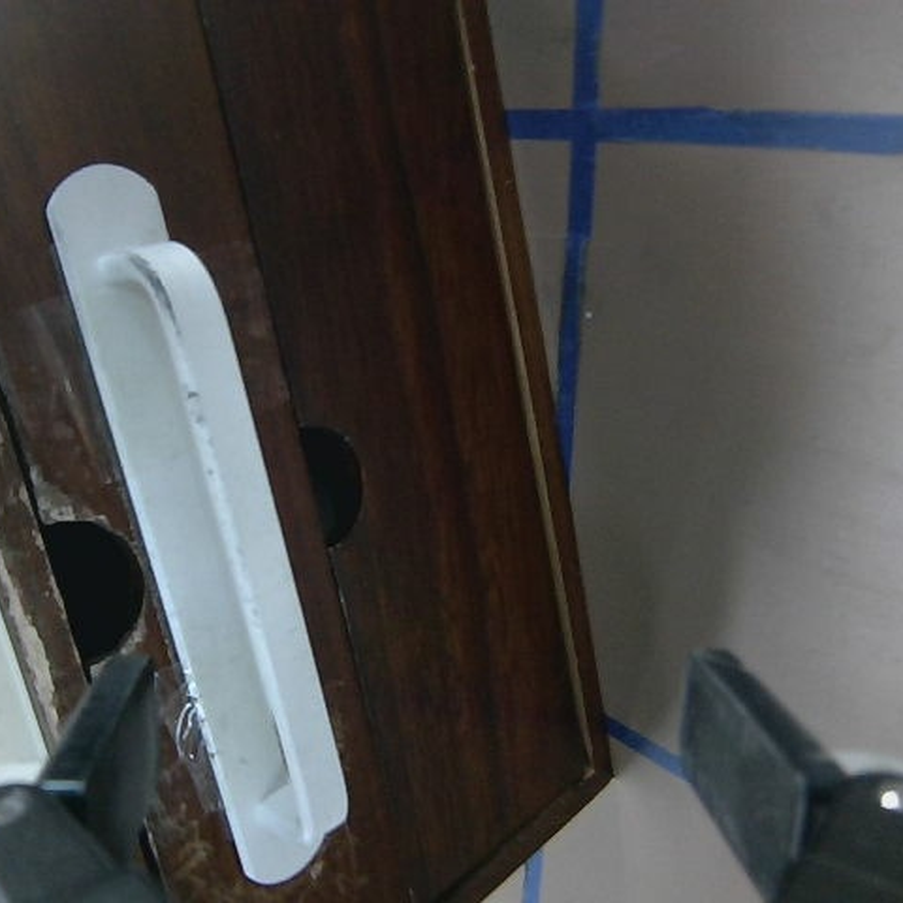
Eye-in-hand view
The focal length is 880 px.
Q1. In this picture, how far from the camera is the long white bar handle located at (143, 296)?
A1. About 20.8 cm.

